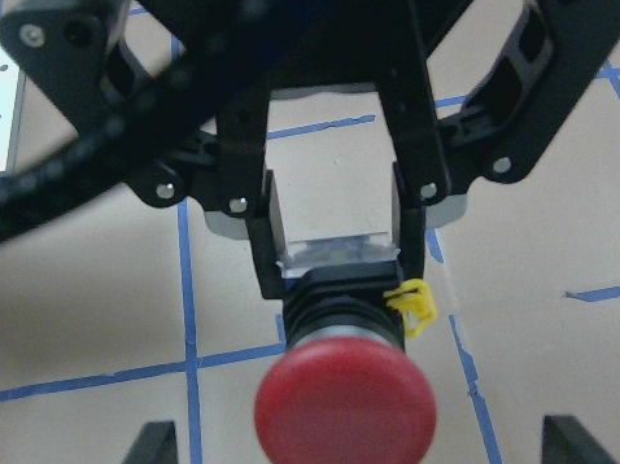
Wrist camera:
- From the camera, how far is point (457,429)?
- 0.487m
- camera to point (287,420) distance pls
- 0.151m
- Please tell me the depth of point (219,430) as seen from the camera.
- 0.508m
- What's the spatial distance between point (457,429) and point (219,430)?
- 0.195m
